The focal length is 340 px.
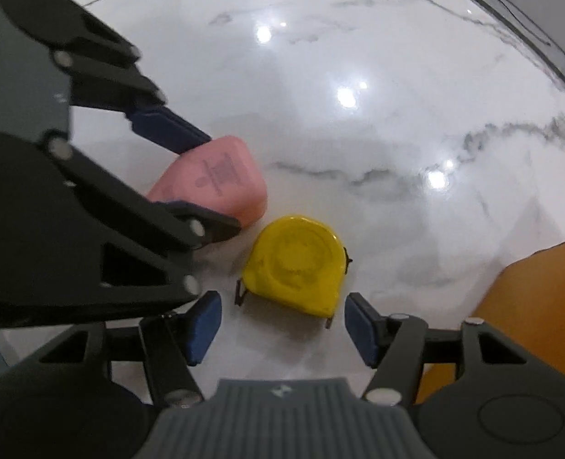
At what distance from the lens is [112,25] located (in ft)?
0.761

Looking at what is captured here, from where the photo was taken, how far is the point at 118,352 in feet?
0.273

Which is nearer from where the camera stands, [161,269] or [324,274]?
[161,269]

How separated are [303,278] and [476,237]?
13.5 cm

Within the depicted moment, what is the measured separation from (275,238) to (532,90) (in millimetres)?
309

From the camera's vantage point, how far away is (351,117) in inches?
8.70

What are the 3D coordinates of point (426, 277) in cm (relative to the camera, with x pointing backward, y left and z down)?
(-19.5, -8.7, 2.9)

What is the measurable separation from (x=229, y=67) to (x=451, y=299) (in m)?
0.217

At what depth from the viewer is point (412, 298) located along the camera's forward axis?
0.190 m

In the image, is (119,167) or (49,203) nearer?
(49,203)

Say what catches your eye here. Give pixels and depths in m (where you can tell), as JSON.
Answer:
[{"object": "tape measure", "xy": [297, 265], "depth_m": 0.148}, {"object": "orange box", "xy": [564, 299]}]

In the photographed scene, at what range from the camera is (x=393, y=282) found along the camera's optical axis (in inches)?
7.57

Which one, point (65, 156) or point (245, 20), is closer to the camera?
point (65, 156)

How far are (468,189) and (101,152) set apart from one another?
0.822 ft

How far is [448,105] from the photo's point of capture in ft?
0.767

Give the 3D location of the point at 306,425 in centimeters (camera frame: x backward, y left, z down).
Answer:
(-4.9, -0.4, 3.2)

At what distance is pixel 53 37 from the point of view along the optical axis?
0.081m

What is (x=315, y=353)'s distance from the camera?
164 mm
